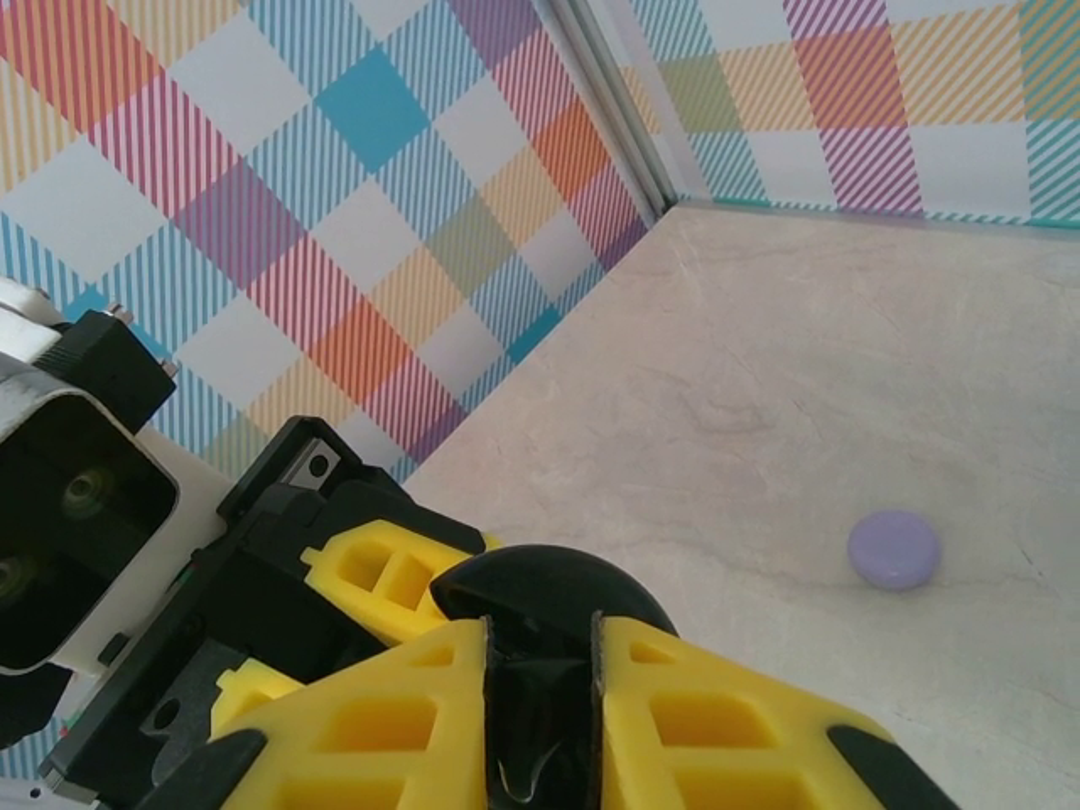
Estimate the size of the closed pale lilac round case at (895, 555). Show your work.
Physical size ≈ 5.0 cm
Edge pixels: (895, 510), (895, 591)
Size in pixels = 591 - 510 = 81 px
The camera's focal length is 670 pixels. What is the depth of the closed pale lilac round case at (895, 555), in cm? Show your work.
Depth = focal length * physical size / size in pixels = 670 * 5.0 / 81 = 41.4 cm
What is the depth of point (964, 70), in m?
0.49
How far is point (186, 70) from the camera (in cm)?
56.2
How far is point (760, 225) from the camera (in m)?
0.71
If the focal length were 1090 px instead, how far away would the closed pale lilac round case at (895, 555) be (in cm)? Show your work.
Depth = focal length * physical size / size in pixels = 1090 * 5.0 / 81 = 67.3 cm
